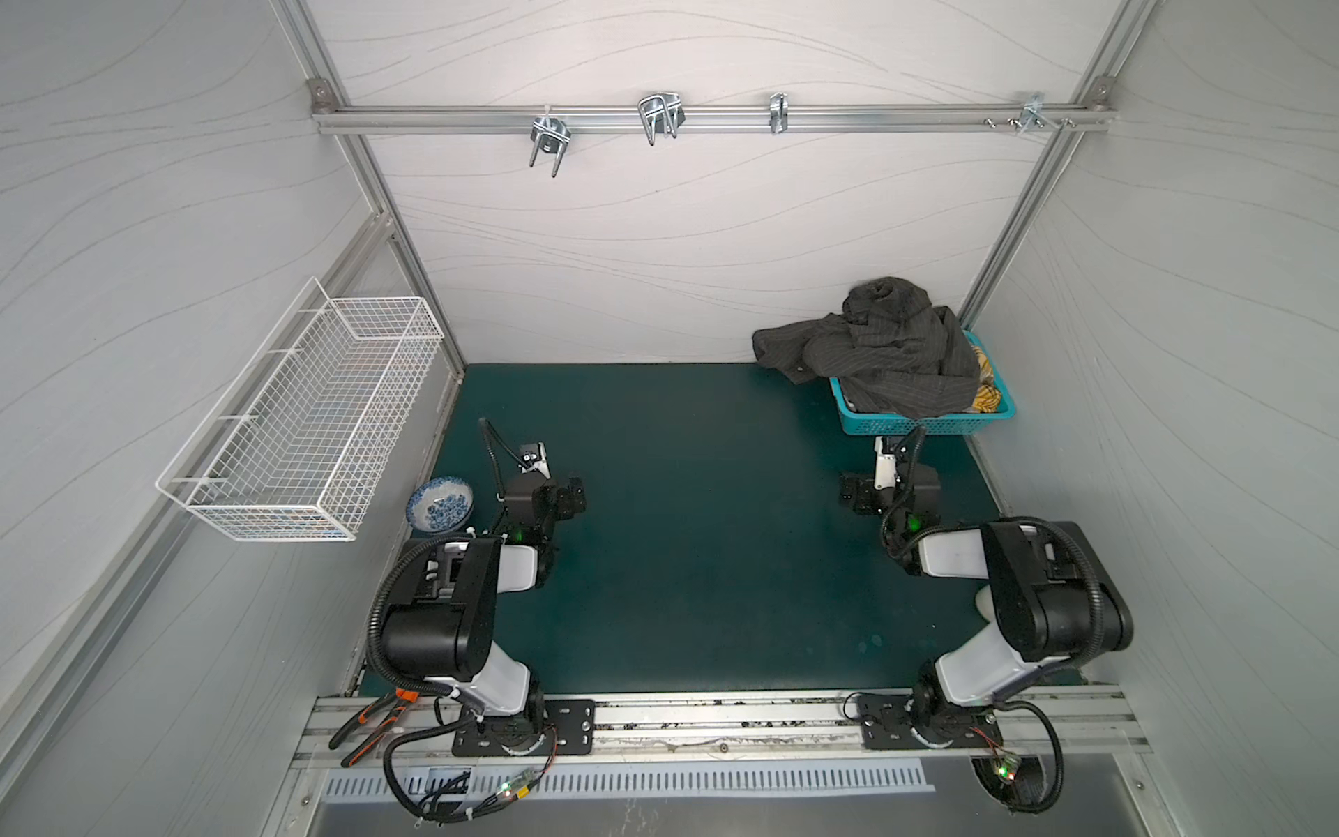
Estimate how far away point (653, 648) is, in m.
0.838
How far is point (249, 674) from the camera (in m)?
0.655
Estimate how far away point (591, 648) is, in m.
0.833
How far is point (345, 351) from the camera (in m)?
0.807
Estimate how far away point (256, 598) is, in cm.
66.6
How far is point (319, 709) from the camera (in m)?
0.774
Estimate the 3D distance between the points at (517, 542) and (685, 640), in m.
0.315
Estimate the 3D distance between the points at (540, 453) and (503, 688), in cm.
36.0
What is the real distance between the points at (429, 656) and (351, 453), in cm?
28.3
